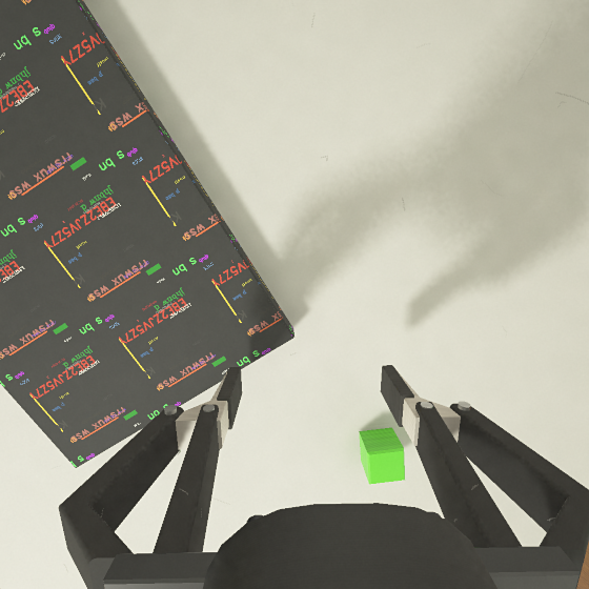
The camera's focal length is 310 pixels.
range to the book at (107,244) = 16.3 centimetres.
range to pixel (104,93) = 15.0 centimetres.
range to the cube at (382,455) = 18.8 centimetres.
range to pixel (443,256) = 18.9 centimetres.
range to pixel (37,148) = 15.3 centimetres.
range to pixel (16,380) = 17.5 centimetres.
